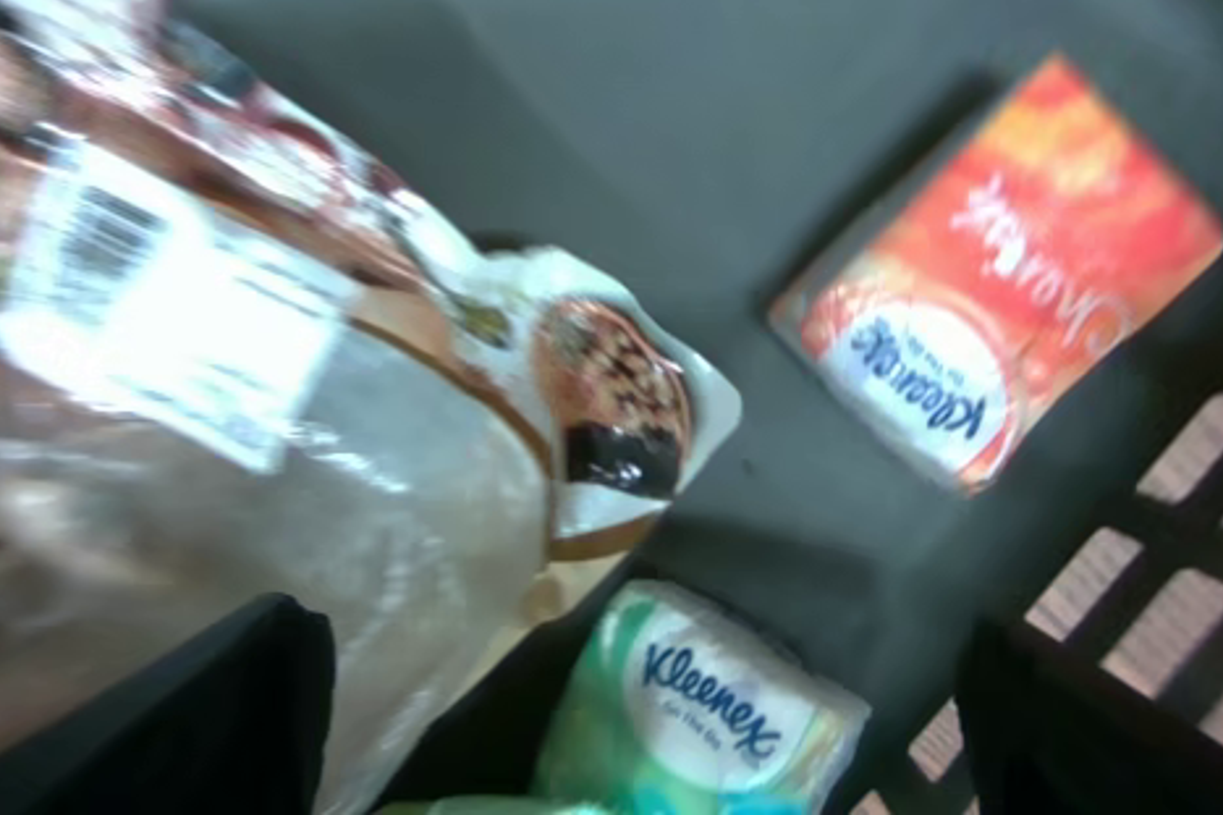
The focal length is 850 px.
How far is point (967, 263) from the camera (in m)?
0.166
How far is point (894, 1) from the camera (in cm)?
19.2
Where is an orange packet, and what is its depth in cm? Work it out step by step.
Position in the image: (951, 321)
Endpoints: (859, 413), (1140, 139)
Span in the image = √((1140 − 859)² + (413 − 139)²) = 392 px
Actual span ≈ 7.7 cm
Depth = focal length × actual span / span in the image = 850 × 7.7 / 392 = 16.7 cm
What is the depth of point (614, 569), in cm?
19.1
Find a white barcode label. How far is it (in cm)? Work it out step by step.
Position in the image: (171, 315)
Endpoints: (24, 244), (318, 374)
Span in the image = √((318 − 24)² + (374 − 244)²) = 321 px
Actual span ≈ 5.1 cm
Depth = focal length × actual span / span in the image = 850 × 5.1 / 321 = 13.5 cm
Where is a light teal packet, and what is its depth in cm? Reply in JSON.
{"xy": [700, 732], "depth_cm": 16.0}
